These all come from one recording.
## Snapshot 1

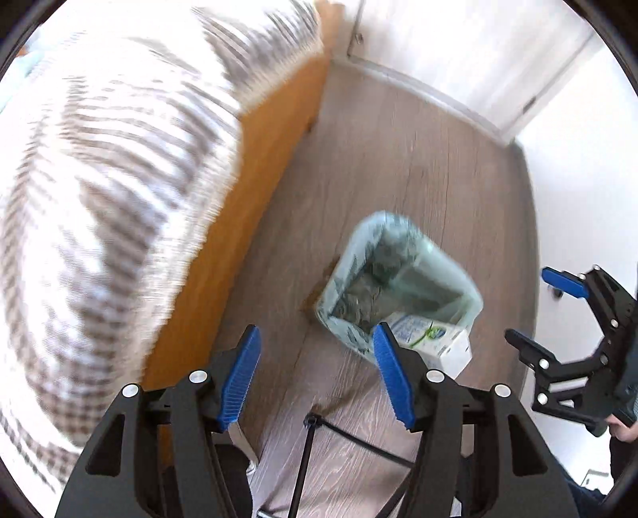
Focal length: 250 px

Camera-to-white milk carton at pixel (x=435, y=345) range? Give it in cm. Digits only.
35.0

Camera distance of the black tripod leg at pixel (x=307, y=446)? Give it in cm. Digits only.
42.9

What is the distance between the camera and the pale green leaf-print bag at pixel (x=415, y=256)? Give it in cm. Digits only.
38.7

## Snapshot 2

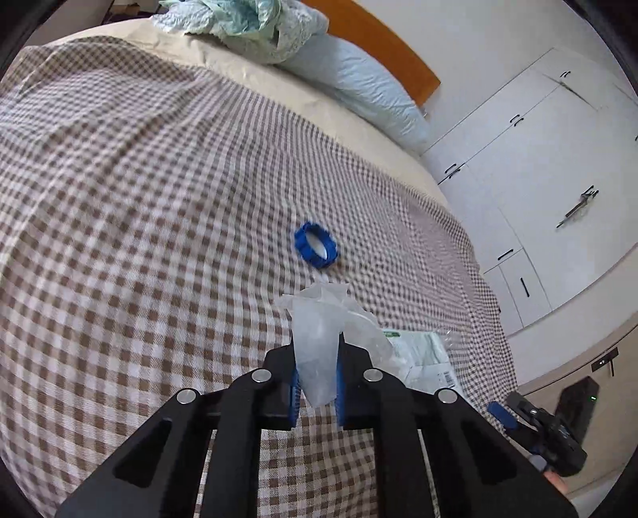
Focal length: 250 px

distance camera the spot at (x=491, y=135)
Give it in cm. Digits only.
133.9

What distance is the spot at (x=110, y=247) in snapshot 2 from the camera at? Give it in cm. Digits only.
11.6

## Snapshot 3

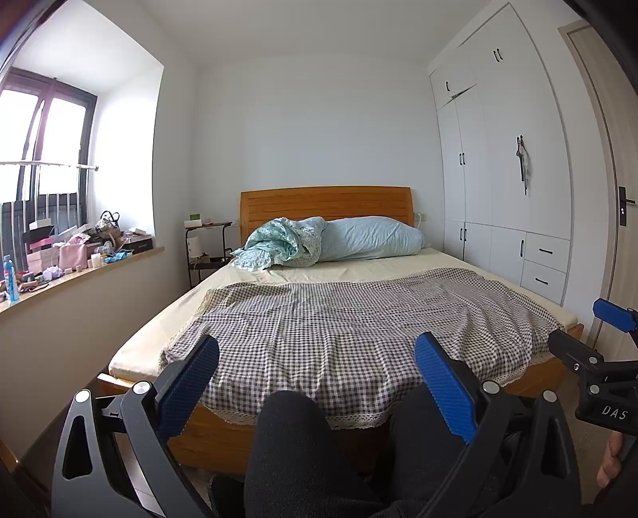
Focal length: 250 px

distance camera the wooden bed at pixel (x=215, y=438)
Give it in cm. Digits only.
46.5

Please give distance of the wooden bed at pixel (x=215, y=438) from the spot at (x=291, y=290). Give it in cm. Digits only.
76.9

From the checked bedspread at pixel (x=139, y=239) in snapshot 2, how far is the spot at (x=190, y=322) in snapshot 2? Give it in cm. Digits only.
6.7

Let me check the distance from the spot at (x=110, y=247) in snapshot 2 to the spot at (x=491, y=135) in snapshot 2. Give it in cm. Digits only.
219.4

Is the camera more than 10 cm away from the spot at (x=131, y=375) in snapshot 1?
yep

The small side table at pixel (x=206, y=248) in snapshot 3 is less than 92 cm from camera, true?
nope

